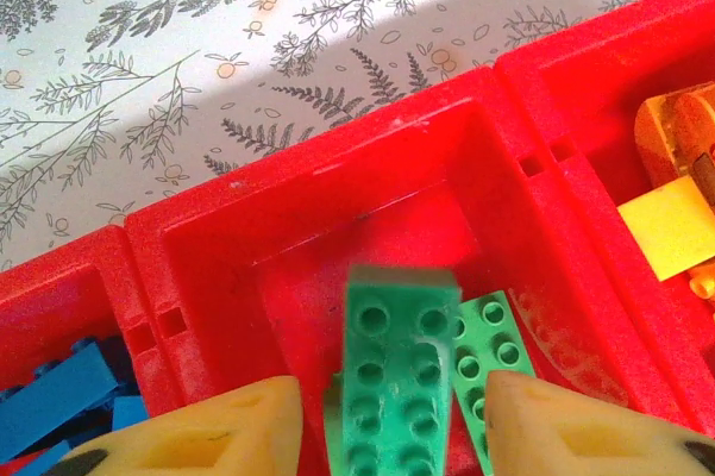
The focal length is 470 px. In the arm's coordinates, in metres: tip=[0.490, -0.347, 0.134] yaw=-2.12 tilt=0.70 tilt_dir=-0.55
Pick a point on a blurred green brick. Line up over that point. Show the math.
Blurred green brick: at (399, 387)
Where the gripper would land: (393, 388)
Offset right in the image: about 0.002 m
Offset up in the image: about 0.001 m
Image right, in the arm's axes = (cos(yaw), sin(yaw)) = (cos(-2.12), sin(-2.12)) = (-0.522, -0.853)
Image up, in the arm's axes = (-sin(yaw), cos(yaw)) = (0.853, -0.522)
Move = offset right * image right + offset up * image up = 0.002 * (-0.522, -0.853) + 0.001 * (0.853, -0.522) = (0.000, -0.002) m
Goal = tip + move = (0.490, -0.347) + (0.000, -0.002) = (0.490, -0.349) m
Length of the move = sqrt(0.000^2 + (-0.002)^2) = 0.002 m
Already lined up (within 0.02 m)? 0.002 < 0.02, so yes
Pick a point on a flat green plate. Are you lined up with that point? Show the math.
Flat green plate: at (494, 358)
Where the gripper would land: (393, 388)
Offset right in the image: about 0.039 m
Offset up in the image: about 0.005 m
Image right, in the arm's axes = (cos(yaw), sin(yaw)) = (cos(-2.12), sin(-2.12)) = (-0.522, -0.853)
Image up, in the arm's axes = (-sin(yaw), cos(yaw)) = (0.853, -0.522)
Move = offset right * image right + offset up * image up = 0.039 * (-0.522, -0.853) + 0.005 * (0.853, -0.522) = (-0.016, -0.036) m
Goal = tip + move = (0.490, -0.347) + (-0.016, -0.036) = (0.474, -0.383) m
Length of the move = sqrt((-0.016)^2 + (-0.036)^2) = 0.039 m
Lined up (within 0.02 m)? 0.039 >= 0.02, so no
